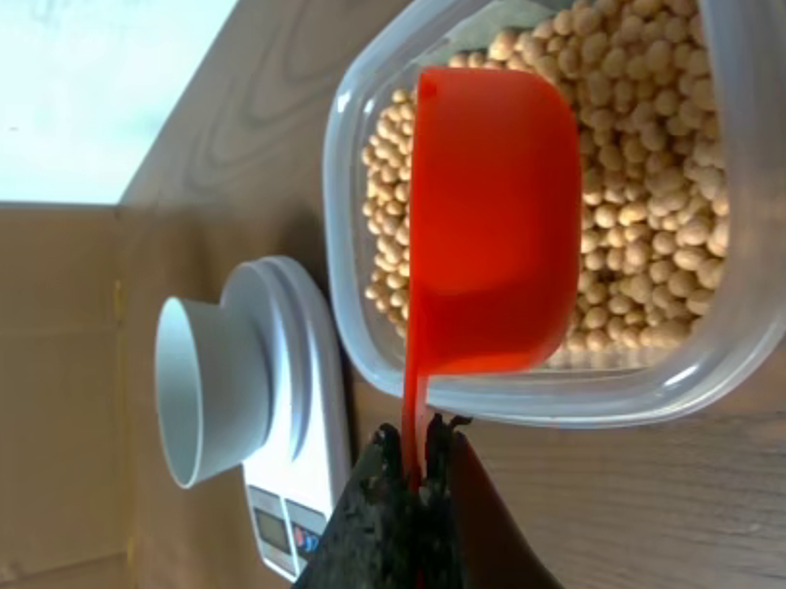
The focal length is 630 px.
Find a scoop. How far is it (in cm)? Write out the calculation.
Pixel: (497, 168)
Edges: (411, 275), (575, 281)
Apparent span = √((575 - 411)² + (281 - 275)²) = 164 px
Physical span ≈ 2.8 cm
Depth = focal length · physical span / apparent span = 630 · 2.8 / 164 = 10.8 cm
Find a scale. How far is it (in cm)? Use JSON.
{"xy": [296, 472], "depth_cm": 39.4}
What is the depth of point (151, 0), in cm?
53.2
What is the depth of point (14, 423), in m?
1.02
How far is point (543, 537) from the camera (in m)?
0.25
